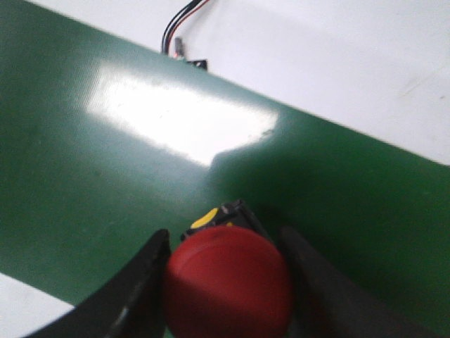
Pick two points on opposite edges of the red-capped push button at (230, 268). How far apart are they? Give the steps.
Physical size ≈ 3.3 cm
Edges: (165, 268), (288, 268)
Size in the image = 288 − 165 = 123 px
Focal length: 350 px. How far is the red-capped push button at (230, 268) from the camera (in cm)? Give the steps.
Distance from the camera = focal length × physical size / size in the image = 350 × 3.3 / 123 = 9.4 cm
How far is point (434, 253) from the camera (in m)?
0.19
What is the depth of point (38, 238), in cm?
19.8
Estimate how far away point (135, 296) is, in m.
0.07
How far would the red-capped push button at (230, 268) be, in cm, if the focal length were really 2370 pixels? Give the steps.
Distance from the camera = focal length × physical size / size in the image = 2370 × 3.3 / 123 = 63.6 cm
